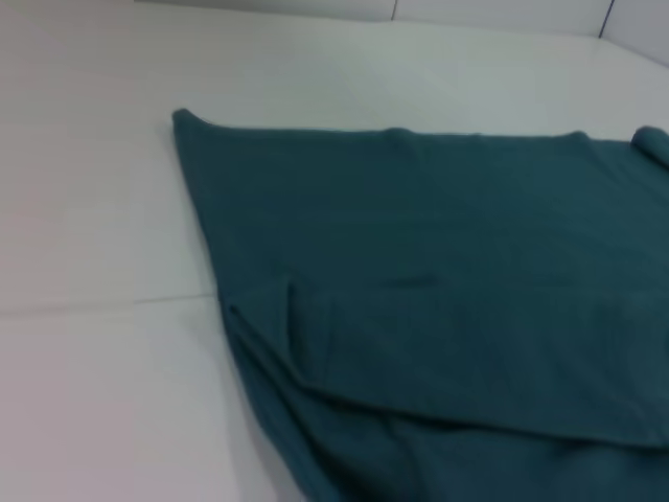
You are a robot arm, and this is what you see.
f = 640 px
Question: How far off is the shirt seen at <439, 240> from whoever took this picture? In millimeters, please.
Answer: 407 mm.

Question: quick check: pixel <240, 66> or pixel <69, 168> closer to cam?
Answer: Pixel <69, 168>.

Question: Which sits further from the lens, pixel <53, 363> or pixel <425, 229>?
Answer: Pixel <425, 229>.

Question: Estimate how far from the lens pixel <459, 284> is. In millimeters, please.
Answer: 367 mm.

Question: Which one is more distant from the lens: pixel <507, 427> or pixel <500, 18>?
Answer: Pixel <500, 18>.

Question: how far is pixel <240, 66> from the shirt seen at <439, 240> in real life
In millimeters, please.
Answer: 328 mm.

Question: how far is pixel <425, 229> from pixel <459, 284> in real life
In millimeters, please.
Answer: 61 mm.

